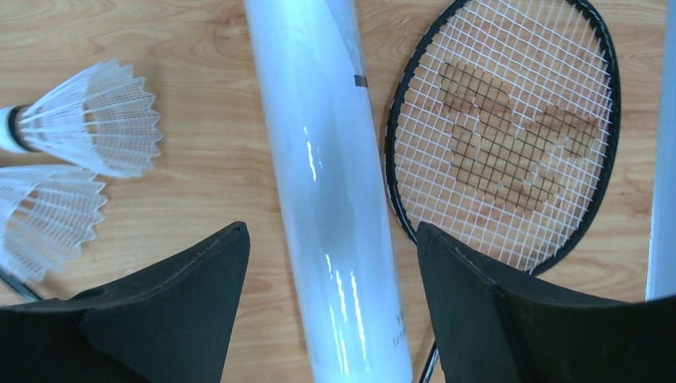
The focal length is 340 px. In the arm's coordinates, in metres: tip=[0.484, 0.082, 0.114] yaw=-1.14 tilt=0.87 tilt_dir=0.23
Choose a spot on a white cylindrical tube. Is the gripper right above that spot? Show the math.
White cylindrical tube: pixel (304, 31)
Spot straight below the gripper: (308, 220)
Offset right in the image ≈ -0.002 m
Offset up in the image ≈ 0.098 m
Image right, in the arm's axes = (cos(yaw), sin(yaw)) = (cos(-1.14), sin(-1.14)) = (0.418, -0.909)
Image up, in the arm's axes = (-sin(yaw), cos(yaw)) = (0.909, 0.418)
Move = offset right * image right + offset up * image up = -0.002 * (0.418, -0.909) + 0.098 * (0.909, 0.418) = (0.088, 0.043) m
New position = tip + move = (0.484, 0.082) + (0.088, 0.043) = (0.572, 0.125) m
Distance to move = sqrt(0.088^2 + 0.043^2) = 0.098 m
Lined up (within 0.02 m)? 0.098 >= 0.02, so no
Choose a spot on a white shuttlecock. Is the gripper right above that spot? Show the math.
White shuttlecock: pixel (102, 133)
Spot straight below the gripper: (308, 220)
Offset right in the image ≈ -0.121 m
Offset up in the image ≈ 0.051 m
Image right, in the arm's axes = (cos(yaw), sin(yaw)) = (cos(-1.14), sin(-1.14)) = (0.418, -0.909)
Image up, in the arm's axes = (-sin(yaw), cos(yaw)) = (0.909, 0.418)
Move = offset right * image right + offset up * image up = -0.121 * (0.418, -0.909) + 0.051 * (0.909, 0.418) = (-0.004, 0.131) m
New position = tip + move = (0.484, 0.082) + (-0.004, 0.131) = (0.480, 0.213) m
Distance to move = sqrt((-0.004)^2 + 0.131^2) = 0.131 m
Lined up (within 0.02 m)? 0.131 >= 0.02, so no
